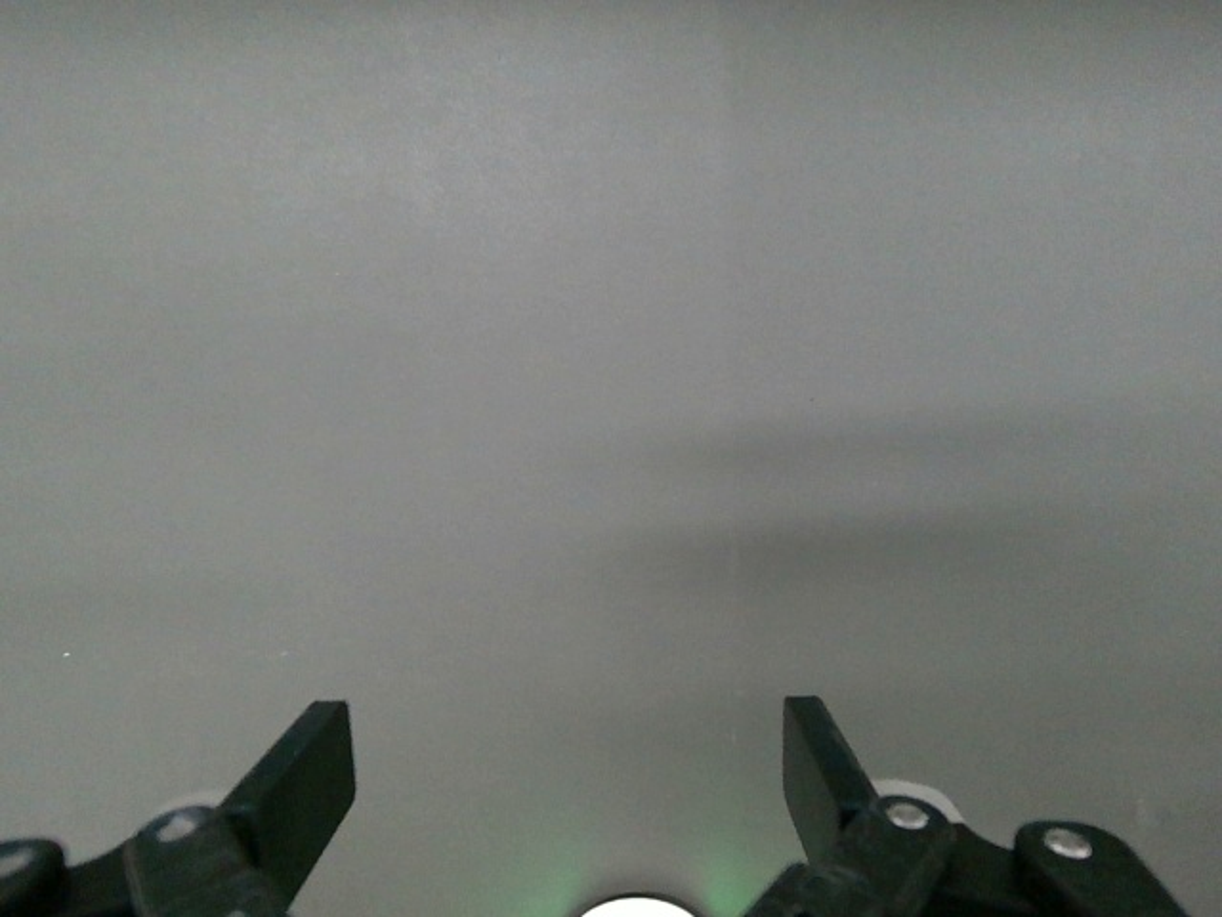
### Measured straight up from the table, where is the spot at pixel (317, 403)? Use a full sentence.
Relative to the table, the height of the spot at pixel (317, 403) is 0.0 in.

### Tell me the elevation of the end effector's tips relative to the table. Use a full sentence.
The tool tip's height over the table is 16.3 in.

